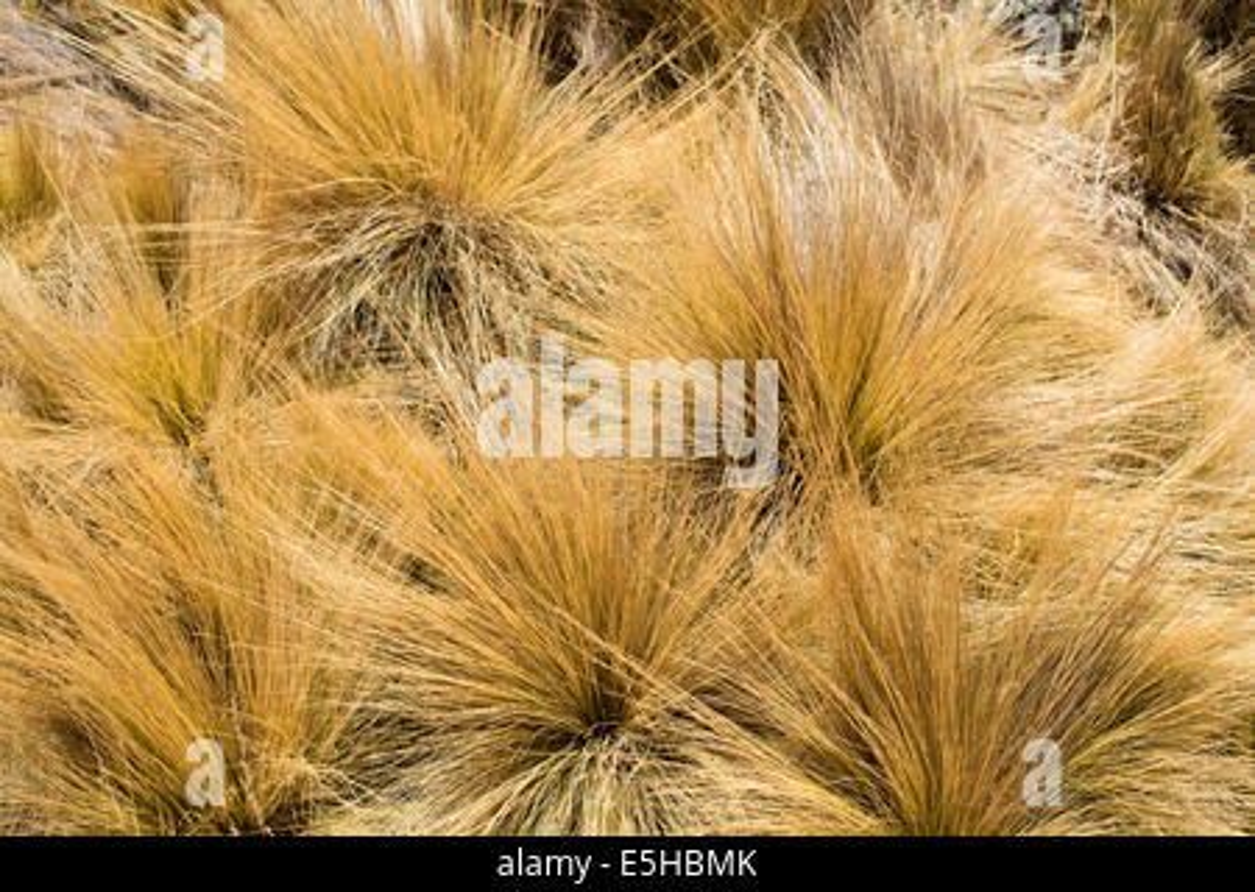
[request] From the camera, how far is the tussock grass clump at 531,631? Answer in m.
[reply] 2.11m, roughly.
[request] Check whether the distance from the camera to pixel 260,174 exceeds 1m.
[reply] Yes
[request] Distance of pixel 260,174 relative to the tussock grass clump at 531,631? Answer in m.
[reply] Roughly 1.06m in a straight line.
